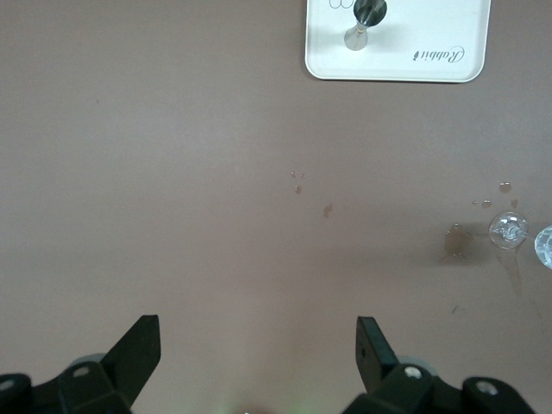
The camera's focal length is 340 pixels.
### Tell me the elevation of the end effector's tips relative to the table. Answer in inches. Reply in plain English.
The tips are 18.5 in up.

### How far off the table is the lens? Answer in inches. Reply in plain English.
The camera is at 24.5 in.

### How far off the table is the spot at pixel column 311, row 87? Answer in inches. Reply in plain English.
It's 0.0 in up.

